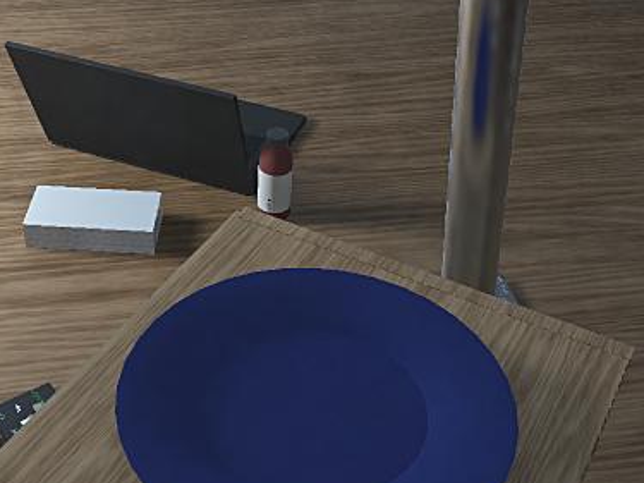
<question>The plate near x=316, y=418 closer than the box near x=93, y=219? Write 1 for yes and 0 for no.</question>
<answer>1</answer>
<question>Not the pixel distance, the real one: how far is the surface at x=289, y=207 from the box near x=93, y=219?</question>
<answer>0.27 metres</answer>
<question>Along the viewing direction, how far away is the surface at x=126, y=466?</question>
<answer>0.53 metres</answer>
<question>Which one is closer to the lens, the surface at x=346, y=48 or the bottle near x=275, y=174, in this image?</question>
<answer>the bottle near x=275, y=174</answer>
